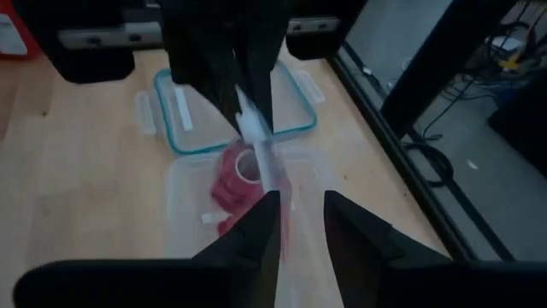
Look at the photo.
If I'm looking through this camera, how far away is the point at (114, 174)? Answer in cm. 34.9 cm
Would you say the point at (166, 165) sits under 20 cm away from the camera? no
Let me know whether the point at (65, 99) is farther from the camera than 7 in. yes
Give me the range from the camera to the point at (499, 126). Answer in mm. 1794 mm
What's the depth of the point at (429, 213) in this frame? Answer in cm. 39.3 cm
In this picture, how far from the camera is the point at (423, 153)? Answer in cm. 157.0 cm
